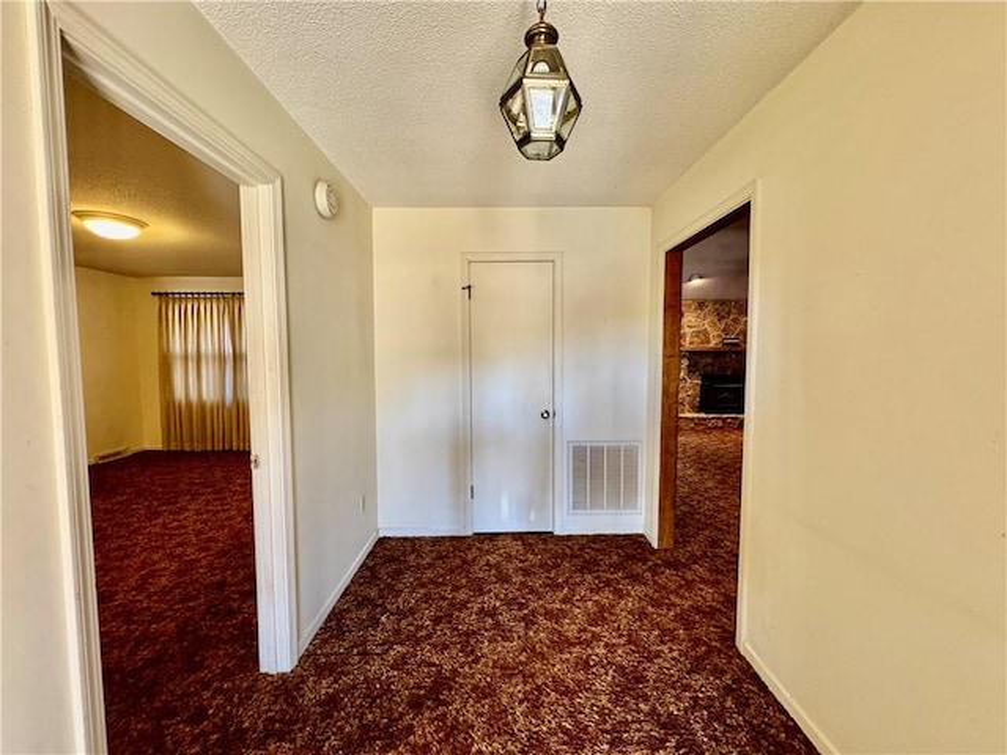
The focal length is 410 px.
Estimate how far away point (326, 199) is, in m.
1.993
